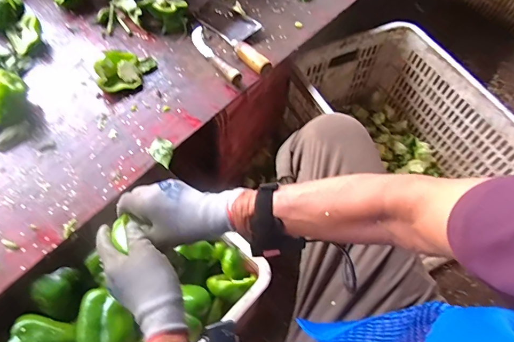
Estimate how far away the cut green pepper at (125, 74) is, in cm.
69.5
